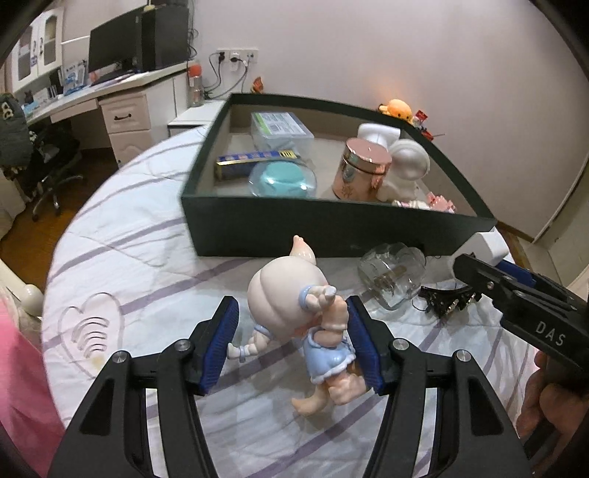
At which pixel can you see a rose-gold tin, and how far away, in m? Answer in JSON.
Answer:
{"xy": [363, 167], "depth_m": 0.177}

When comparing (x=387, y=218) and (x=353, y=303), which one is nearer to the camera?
(x=353, y=303)

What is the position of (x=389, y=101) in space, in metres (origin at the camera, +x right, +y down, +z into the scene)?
(0.540, -0.756, 0.961)

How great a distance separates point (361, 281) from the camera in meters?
0.16

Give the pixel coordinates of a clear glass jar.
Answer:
[392, 272]

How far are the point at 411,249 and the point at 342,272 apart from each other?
0.06 metres

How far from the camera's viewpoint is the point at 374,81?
3.228ft

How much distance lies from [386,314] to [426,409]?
7.8cm

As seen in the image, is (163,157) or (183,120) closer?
(163,157)

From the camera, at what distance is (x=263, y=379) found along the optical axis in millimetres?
107

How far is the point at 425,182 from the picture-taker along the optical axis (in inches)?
10.57

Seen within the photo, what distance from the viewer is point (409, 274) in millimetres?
152

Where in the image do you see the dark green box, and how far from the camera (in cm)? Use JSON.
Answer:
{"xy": [331, 228], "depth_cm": 14.1}

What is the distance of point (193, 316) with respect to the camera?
12.4cm

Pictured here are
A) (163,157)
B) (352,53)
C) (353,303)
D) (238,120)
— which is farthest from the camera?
(352,53)

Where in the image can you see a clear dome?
(284, 178)

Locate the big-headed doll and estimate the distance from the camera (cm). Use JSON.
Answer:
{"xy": [295, 313], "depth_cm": 8.7}

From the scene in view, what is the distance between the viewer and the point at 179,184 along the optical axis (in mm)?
198

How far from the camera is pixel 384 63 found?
88.8 centimetres

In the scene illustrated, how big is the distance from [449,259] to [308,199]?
16.7 cm

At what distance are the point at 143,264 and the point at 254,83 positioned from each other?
1209 mm

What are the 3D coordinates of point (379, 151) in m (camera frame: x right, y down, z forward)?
(0.083, -0.084, 0.185)

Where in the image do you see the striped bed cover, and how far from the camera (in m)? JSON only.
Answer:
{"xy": [147, 239], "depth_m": 0.153}
